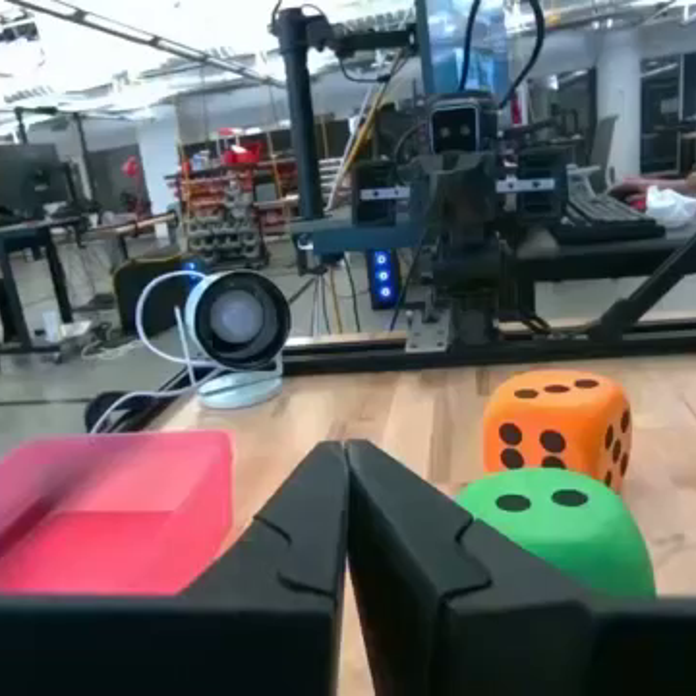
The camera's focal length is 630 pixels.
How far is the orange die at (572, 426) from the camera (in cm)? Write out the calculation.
Real size ≈ 10.1 cm
Edge pixels: (486, 415), (631, 435)
Size in the image = √((631 - 486)² + (435 - 415)²) = 146 px
Distance = focal length × real size / size in the image = 630 × 10.1 / 146 = 43.6 cm
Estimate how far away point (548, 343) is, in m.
0.710
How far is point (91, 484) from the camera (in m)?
0.515
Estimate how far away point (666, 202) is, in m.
1.085
